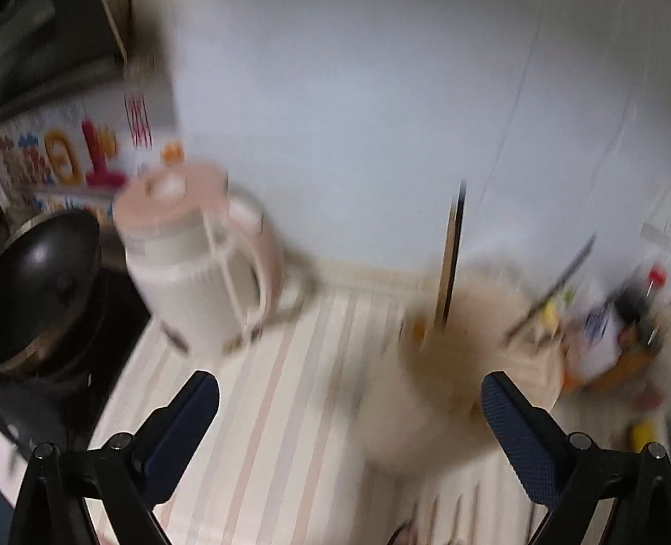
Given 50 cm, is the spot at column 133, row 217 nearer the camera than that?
yes
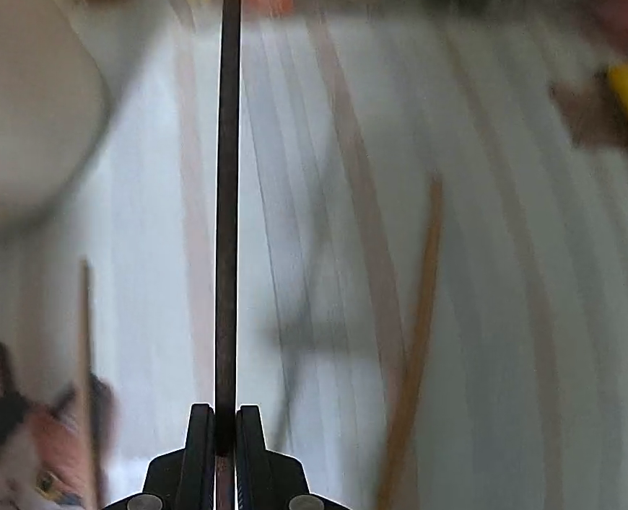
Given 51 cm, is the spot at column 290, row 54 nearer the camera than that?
yes
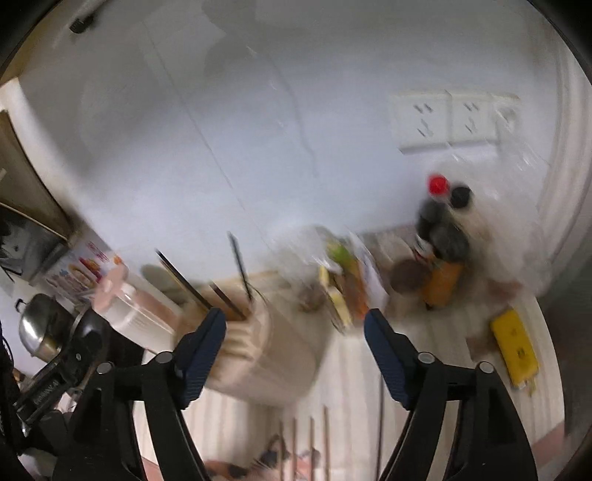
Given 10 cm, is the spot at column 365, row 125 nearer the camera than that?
no
